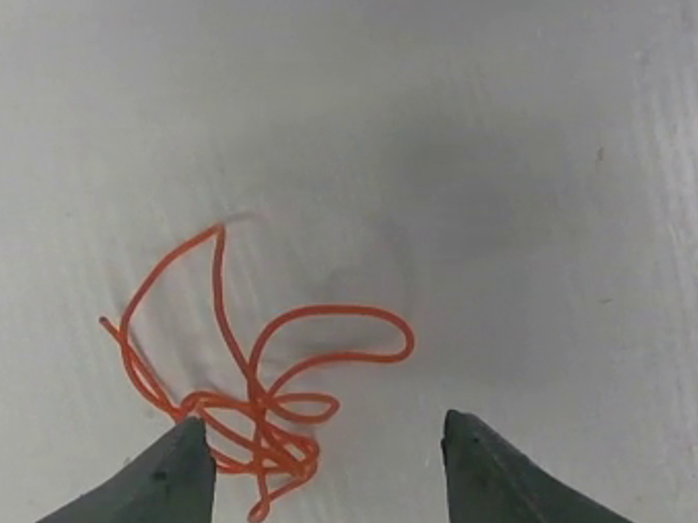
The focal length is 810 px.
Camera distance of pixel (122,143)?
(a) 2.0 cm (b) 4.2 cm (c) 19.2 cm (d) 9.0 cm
(c)

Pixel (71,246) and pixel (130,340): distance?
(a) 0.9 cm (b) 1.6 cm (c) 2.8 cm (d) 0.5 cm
(c)

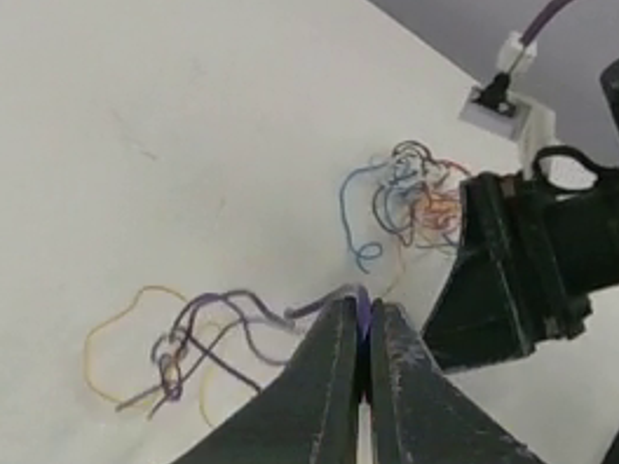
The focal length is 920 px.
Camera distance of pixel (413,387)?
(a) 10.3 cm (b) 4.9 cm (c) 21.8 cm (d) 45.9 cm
(a)

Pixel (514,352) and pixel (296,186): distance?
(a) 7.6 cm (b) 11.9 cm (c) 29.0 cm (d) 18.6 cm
(c)

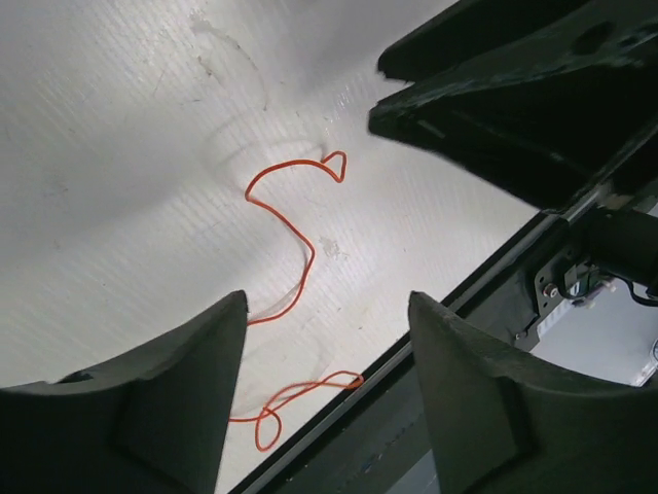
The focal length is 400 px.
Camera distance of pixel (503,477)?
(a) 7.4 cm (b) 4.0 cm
(a)

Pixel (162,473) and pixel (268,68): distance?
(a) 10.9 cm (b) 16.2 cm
(b)

